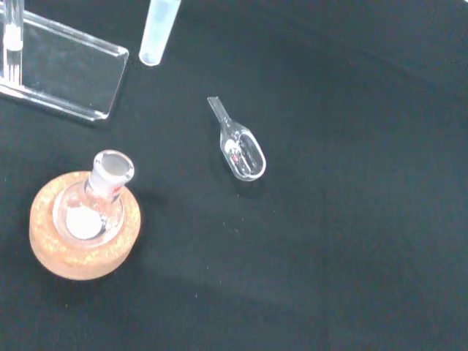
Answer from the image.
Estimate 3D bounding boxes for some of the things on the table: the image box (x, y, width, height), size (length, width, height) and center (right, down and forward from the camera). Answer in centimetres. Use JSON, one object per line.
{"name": "clear glass scoop", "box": [208, 97, 58, 84], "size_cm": [10.1, 3.0, 2.3], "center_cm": [-0.1, -4.0, 46.3]}

